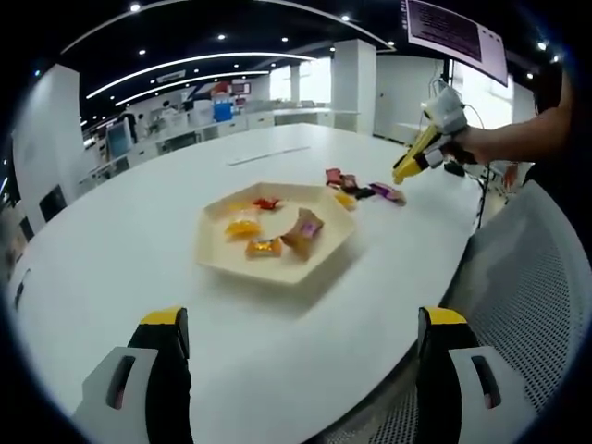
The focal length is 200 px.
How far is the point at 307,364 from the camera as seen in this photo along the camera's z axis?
0.134m

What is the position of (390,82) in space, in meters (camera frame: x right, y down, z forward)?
(2.181, -3.545, 3.527)

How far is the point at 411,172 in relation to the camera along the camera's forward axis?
1.022 ft

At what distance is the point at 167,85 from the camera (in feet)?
12.478

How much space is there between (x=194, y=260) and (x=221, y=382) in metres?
0.128

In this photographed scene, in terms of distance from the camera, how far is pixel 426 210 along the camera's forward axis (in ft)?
1.075

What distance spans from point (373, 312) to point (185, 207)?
373mm

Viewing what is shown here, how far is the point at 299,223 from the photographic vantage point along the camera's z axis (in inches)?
9.61

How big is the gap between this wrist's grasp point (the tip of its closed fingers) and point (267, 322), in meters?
0.067

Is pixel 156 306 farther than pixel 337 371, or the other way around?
pixel 156 306

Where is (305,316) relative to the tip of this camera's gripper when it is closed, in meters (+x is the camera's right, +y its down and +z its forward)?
(0.005, 0.036, 0.049)

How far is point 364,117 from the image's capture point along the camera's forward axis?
3656 mm

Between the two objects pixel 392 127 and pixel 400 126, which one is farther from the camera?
pixel 392 127

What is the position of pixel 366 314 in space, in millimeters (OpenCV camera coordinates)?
(63, 87, 172)

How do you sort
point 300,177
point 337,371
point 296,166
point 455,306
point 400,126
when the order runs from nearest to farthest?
point 337,371 < point 455,306 < point 300,177 < point 296,166 < point 400,126

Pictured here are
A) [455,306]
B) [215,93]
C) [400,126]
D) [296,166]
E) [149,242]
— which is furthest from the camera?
[215,93]

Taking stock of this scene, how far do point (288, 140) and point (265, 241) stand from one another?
67.9cm

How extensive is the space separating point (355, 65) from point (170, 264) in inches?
210.92

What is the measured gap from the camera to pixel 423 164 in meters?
0.291

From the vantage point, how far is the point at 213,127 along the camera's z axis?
83.17 inches

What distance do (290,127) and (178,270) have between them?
1.116 metres

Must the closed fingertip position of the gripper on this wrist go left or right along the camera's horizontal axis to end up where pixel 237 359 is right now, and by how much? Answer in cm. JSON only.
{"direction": "left", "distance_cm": 5.4}

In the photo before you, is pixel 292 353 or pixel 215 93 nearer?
pixel 292 353

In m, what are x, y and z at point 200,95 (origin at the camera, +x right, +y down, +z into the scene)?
(-3.175, -4.029, 4.456)

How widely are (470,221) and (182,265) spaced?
52.0cm

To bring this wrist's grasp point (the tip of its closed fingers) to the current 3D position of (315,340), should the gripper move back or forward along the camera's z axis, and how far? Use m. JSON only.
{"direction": "forward", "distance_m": 0.028}

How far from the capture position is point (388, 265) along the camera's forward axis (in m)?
0.224
